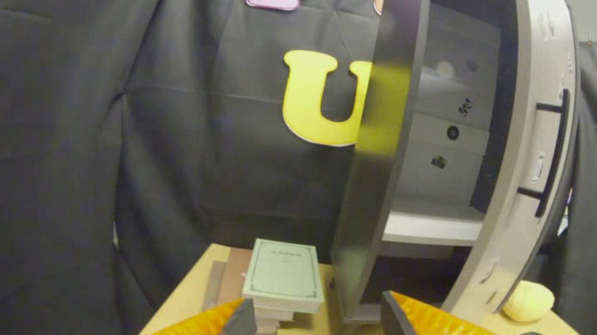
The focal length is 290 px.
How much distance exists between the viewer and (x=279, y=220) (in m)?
0.972

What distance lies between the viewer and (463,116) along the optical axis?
716 mm

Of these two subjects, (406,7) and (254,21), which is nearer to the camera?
(406,7)

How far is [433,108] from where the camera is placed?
71.7 cm

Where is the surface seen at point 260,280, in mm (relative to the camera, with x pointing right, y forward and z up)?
(-95, 623, -308)

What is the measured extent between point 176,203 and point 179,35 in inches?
27.45

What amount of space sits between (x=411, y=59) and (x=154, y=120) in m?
0.846

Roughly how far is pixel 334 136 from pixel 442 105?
36.8 cm

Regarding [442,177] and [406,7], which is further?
[442,177]

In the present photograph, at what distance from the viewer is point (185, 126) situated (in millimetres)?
900

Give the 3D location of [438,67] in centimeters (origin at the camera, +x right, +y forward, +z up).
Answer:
(40.5, 69.8, 33.1)

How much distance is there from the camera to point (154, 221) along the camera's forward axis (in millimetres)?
929

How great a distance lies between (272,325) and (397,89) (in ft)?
2.122

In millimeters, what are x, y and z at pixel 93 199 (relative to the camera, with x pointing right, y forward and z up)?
(-673, 734, -121)

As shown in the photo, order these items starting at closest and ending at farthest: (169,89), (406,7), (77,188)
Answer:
(406,7), (77,188), (169,89)

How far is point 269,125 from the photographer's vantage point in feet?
3.004

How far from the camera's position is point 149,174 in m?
0.905

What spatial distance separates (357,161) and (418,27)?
0.401 m

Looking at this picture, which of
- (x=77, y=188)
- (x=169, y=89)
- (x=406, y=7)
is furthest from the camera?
(x=169, y=89)

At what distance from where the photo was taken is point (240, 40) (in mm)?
890

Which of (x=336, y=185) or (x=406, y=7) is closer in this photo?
(x=406, y=7)

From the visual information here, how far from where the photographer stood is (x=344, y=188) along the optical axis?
3.085 ft

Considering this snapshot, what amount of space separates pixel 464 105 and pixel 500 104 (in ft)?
0.394
